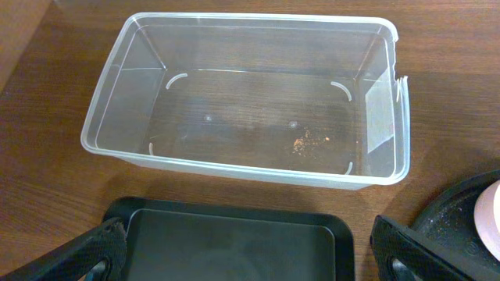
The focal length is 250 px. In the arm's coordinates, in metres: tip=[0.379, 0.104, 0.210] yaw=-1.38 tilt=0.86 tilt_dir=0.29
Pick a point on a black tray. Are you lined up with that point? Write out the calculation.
Black tray: pixel (195, 242)
Going straight down, the gripper lands at: (270, 242)
Gap right in the picture ≈ -0.087 m
Gap up in the picture ≈ 0.001 m
Picture right, in the arm's axes = (cos(yaw), sin(yaw)) = (cos(-1.38), sin(-1.38)) = (0.190, -0.982)
Picture up, in the arm's axes = (-sin(yaw), cos(yaw)) = (0.982, 0.190)
Move = gap right × picture right + gap up × picture up = -0.087 × (0.190, -0.982) + 0.001 × (0.982, 0.190) = (-0.016, 0.086) m
Target = tip + move = (0.379, 0.104) + (-0.016, 0.086) = (0.363, 0.190) m
Distance to move = √((-0.016)² + 0.086²) = 0.087 m
Lined up (within 0.02 m)? 0.087 ≥ 0.02, so no
